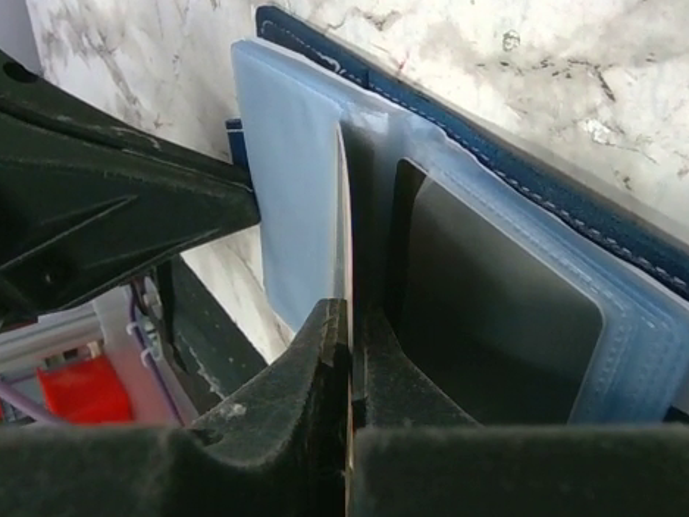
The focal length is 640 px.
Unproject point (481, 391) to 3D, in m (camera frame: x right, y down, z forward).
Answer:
(0.028, 0.027, 0.128)

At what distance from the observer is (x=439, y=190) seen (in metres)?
0.120

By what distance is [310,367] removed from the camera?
0.330 feet

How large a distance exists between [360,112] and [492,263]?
0.145 feet

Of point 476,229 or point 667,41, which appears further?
point 476,229

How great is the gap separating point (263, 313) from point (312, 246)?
91mm

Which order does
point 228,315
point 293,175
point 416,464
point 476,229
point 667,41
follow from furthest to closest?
point 228,315
point 293,175
point 476,229
point 667,41
point 416,464

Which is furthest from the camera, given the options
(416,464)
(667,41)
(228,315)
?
(228,315)

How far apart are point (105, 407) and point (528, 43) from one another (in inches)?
29.06

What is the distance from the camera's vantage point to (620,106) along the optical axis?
92 millimetres

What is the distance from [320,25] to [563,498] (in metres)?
0.146

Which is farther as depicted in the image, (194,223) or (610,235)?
(194,223)

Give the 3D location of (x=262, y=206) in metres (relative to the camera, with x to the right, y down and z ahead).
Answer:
(-0.025, -0.016, 0.200)

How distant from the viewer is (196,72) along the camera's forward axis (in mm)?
246

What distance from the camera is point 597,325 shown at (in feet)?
0.310

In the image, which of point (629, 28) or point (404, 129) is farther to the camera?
point (404, 129)

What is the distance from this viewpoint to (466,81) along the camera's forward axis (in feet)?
0.392

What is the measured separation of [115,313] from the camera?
644mm

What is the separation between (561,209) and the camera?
0.339ft

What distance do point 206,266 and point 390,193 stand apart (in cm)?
19.5

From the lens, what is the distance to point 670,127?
0.086m

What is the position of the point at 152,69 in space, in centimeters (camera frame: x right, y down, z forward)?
(-8.9, -8.8, 29.7)

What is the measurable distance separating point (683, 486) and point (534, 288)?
0.248 feet
